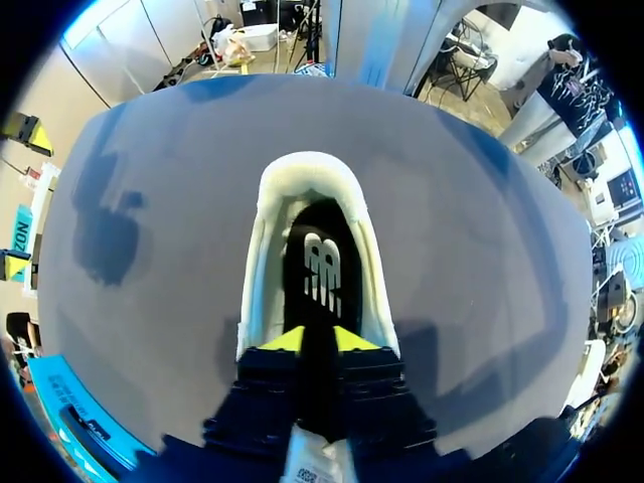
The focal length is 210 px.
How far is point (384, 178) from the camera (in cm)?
21.3
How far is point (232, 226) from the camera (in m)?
0.200
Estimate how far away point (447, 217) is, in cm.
20.6
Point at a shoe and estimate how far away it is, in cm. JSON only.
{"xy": [314, 266], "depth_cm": 13.6}
